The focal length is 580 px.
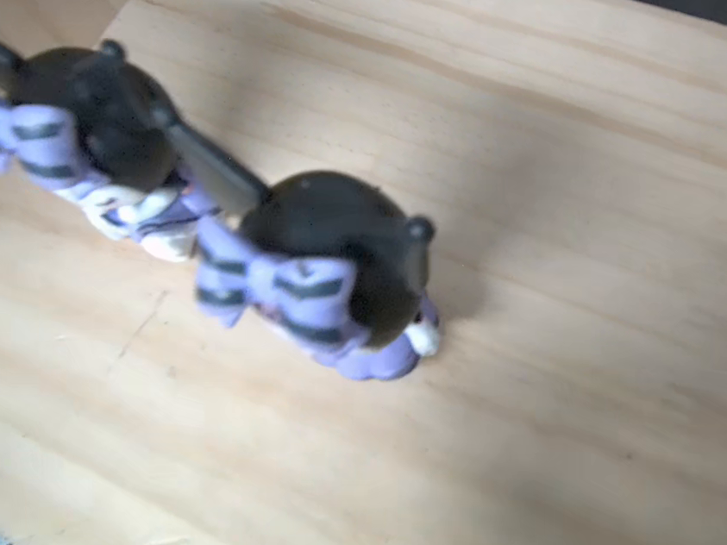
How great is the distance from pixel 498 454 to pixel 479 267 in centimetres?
4.6

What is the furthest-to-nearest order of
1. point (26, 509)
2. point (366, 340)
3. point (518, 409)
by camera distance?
point (26, 509)
point (518, 409)
point (366, 340)

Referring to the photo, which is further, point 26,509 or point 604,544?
point 26,509

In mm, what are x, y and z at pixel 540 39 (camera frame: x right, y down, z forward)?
(56, -69, 177)

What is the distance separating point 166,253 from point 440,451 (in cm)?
8.9

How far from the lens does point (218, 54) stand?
8.15 inches

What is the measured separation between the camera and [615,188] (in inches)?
5.95

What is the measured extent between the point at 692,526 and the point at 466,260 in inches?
3.25

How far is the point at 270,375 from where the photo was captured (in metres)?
0.159

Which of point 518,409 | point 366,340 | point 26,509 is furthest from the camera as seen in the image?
point 26,509

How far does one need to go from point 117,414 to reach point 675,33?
0.187 m

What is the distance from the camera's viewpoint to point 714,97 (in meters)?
0.153

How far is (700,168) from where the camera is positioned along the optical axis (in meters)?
0.146

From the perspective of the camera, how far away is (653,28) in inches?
6.60

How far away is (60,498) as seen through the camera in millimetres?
162

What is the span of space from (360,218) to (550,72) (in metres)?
0.102

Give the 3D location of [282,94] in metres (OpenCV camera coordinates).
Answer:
(-0.022, -0.051, 0.194)

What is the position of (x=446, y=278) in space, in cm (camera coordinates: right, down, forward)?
(2.3, 0.2, 15.5)

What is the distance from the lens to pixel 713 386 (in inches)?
4.90

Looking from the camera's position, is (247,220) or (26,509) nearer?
(247,220)

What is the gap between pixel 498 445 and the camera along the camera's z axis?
0.135 metres

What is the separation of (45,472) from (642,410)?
148mm

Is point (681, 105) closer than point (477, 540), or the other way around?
point (477, 540)
